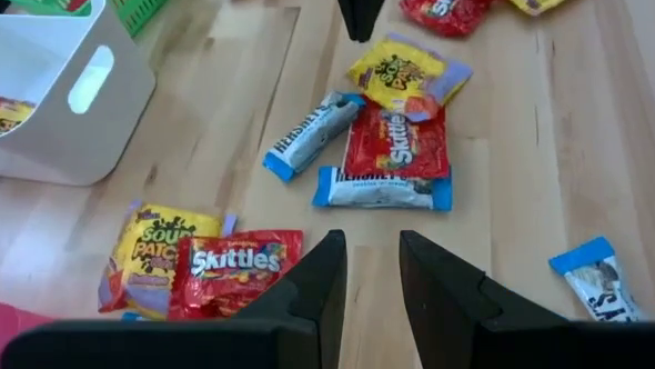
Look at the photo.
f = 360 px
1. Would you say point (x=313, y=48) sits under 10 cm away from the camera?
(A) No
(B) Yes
A
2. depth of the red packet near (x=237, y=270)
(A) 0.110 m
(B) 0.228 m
B
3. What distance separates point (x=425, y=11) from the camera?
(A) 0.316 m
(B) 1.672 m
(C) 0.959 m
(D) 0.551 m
A
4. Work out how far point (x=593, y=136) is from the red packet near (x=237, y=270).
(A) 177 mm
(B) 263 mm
B
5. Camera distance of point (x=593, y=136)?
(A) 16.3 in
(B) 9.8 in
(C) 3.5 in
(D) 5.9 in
B
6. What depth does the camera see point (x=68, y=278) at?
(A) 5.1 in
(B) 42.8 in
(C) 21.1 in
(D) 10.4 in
D
